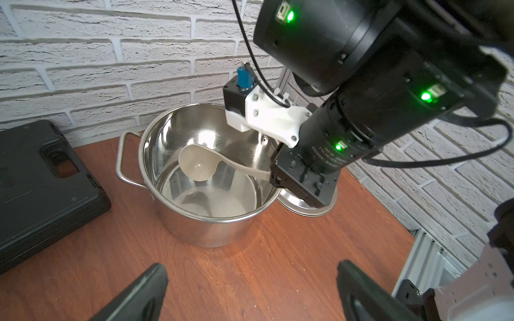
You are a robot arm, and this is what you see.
Tell me whether the black case at (x=49, y=204) is left or right of the end effector. Use a full sentence.
In this image, the black case at (x=49, y=204) sits on the gripper's left.
How far in front of the end effector tip, along its axis, is the black case at (x=49, y=204) in inches? Use a full sentence.
The gripper's remaining advance to be level with the black case at (x=49, y=204) is 7.1 inches.
